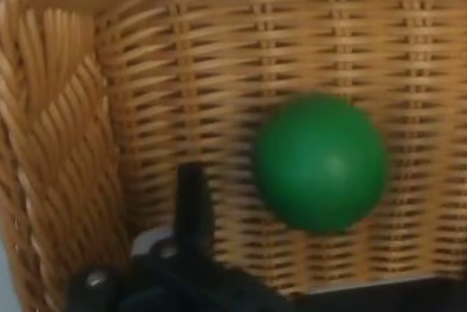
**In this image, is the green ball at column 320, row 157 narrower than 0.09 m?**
yes

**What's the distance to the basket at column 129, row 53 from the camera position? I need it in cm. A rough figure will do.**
27

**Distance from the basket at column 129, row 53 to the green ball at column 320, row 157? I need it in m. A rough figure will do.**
0.07

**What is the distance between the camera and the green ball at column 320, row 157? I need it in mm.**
264

